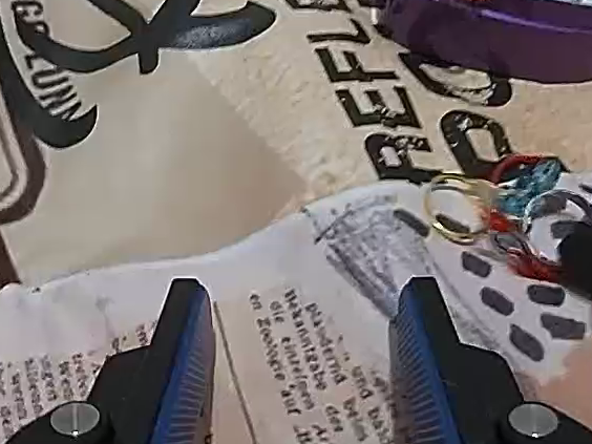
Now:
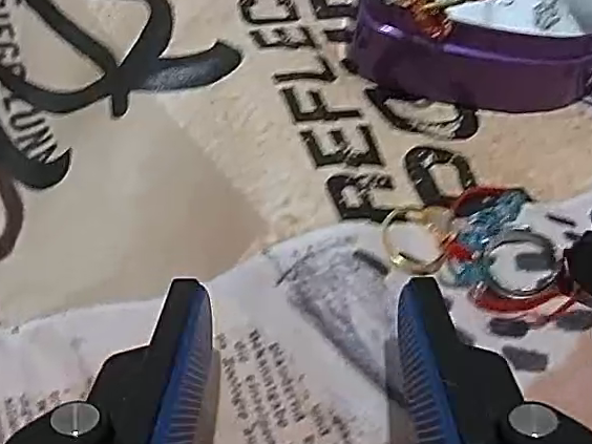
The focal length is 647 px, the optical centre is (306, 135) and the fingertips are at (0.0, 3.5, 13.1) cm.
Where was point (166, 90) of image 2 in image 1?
[197, 48]
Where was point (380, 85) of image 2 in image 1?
[413, 50]
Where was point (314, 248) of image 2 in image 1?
[352, 206]
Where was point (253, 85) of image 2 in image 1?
[286, 45]
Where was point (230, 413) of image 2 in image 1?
[266, 374]
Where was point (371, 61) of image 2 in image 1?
[405, 25]
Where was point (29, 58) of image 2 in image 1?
[53, 16]
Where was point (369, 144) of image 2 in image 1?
[405, 106]
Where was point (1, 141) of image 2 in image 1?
[23, 98]
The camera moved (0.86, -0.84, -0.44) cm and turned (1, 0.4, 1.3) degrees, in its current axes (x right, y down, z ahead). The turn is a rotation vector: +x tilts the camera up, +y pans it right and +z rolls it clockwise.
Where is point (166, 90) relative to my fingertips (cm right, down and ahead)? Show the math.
Match in image 1: (197, 48)
Lens distortion: small
Without the rotation = (197, 48) rotated by (-1, -0.4, -1.3) degrees = (191, 62)
Disparity in y = 62 - 90 = -28 px
Pixels from centre = 62 - 135 = -73 px
Depth = (focal length · move down - pixels from centre · move ahead) / disparity = (647 · (-0.84) - (-73) · (-0.44)) / (-28) = (-543.48 - 32.12) / (-28) = -575.6 / (-28) = 20.6 cm
Right of the camera = (x - centre x) · depth / focal length = (166 - 306) · 20.6 / 647 = -4.5 cm
Down from the camera = (y - centre y) · depth / focal length = (90 - 135) · 20.6 / 647 = -1.4 cm
Offset = (right, down, depth) - fingertips = (-4.5, -1.4, 20.6) - (0.0, 3.5, 13.1) = (-4.5, -4.9, 7.5) cm
Between the fingers? no
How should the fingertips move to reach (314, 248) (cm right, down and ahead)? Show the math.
Match in image 1: (352, 206)
Lens distortion: small
Without the rotation = (352, 206) rotated by (-1, -0.4, -1.3) degrees = (349, 216)
Disparity in x = 349 - 314 = 35 px
Pixels from centre = 349 - 306 = 43 px
Depth = (focal length · move right - pixels from centre · move ahead) / disparity = (647 · 0.86 - 43 · (-0.44)) / 35 = (556.42 - (-18.92)) / 35 = 575.34 / 35 = 16.4 cm
Right of the camera = (x - centre x) · depth / focal length = (314 - 306) · 16.4 / 647 = 0.2 cm
Down from the camera = (y - centre y) · depth / focal length = (248 - 135) · 16.4 / 647 = 2.9 cm
Offset = (right, down, depth) - fingertips = (0.2, 2.9, 16.4) - (0.0, 3.5, 13.1) = (0.2, -0.6, 3.3) cm
Between the fingers? no
